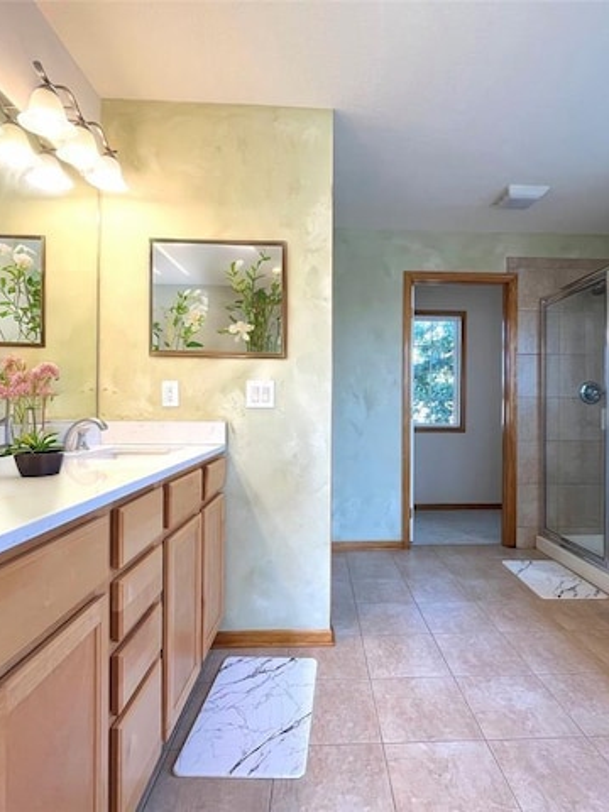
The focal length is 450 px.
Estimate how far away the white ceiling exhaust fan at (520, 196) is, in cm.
270.5
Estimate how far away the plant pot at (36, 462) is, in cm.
112.5
